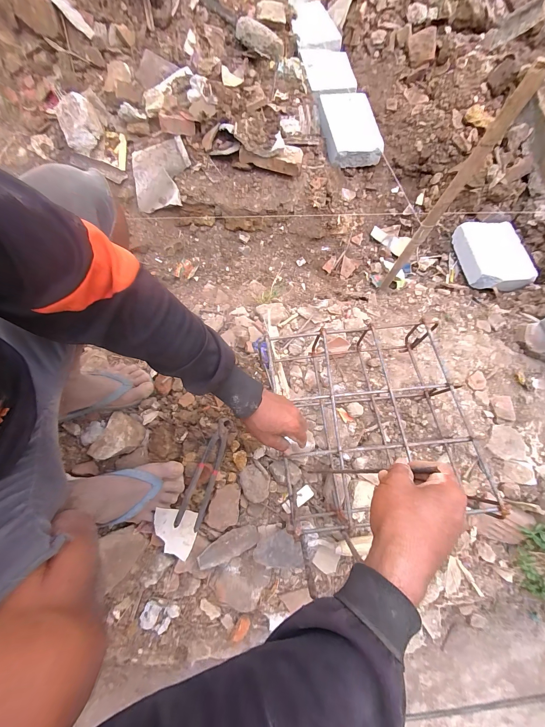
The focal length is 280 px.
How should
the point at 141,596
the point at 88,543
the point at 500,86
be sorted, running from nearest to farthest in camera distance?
the point at 88,543, the point at 141,596, the point at 500,86

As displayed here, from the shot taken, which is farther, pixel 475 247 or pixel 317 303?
pixel 475 247

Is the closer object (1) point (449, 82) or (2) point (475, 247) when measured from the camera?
(2) point (475, 247)

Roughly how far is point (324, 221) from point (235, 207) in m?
0.343

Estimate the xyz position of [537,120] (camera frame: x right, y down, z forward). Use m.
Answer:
(1.061, -0.971, 1.111)

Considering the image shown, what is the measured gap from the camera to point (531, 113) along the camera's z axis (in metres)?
1.103

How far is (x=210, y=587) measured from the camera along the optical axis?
1.919ft

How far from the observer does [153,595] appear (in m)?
0.582

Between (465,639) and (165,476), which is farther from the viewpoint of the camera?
(465,639)

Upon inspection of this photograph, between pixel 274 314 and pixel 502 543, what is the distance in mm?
793

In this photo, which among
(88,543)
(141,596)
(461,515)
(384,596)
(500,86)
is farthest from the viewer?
(500,86)

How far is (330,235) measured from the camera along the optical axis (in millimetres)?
1105

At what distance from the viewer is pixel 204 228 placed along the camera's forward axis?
3.557ft

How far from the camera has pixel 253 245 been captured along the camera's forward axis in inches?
43.11

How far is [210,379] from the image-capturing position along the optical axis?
0.385 meters

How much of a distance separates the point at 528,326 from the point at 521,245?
549 mm

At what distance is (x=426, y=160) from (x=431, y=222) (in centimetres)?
64.0

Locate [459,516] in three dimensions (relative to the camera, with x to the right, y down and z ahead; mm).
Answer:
(162, 133, 242)

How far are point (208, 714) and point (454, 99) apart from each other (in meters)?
1.837

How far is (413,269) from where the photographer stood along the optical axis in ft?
3.684

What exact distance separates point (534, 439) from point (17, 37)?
2.065 m

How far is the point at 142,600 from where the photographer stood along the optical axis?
579 mm

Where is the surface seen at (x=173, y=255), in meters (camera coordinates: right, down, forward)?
(-0.387, -0.423, 1.086)
